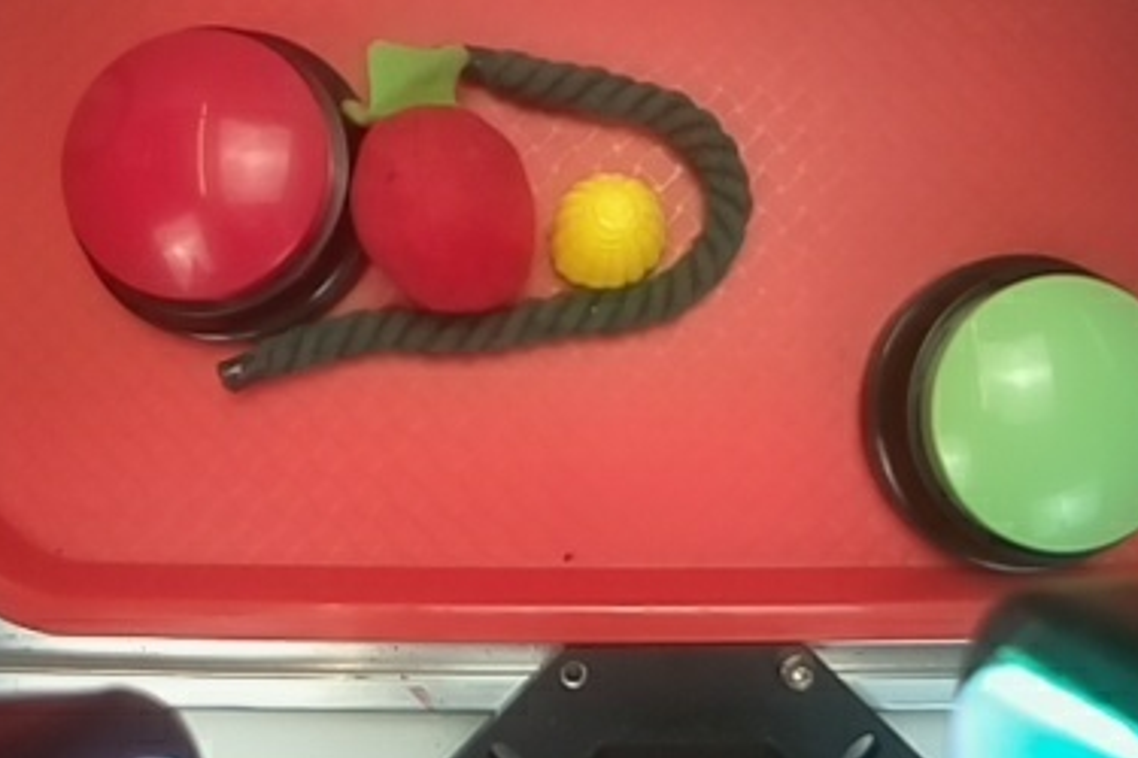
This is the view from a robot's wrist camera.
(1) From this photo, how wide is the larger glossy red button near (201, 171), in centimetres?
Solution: 7.3
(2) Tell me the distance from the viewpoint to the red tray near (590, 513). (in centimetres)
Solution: 28.1
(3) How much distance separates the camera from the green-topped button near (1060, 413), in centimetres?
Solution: 24.8
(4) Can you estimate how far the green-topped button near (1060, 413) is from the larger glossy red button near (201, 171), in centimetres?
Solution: 22.2
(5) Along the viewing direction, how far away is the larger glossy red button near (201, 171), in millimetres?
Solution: 245
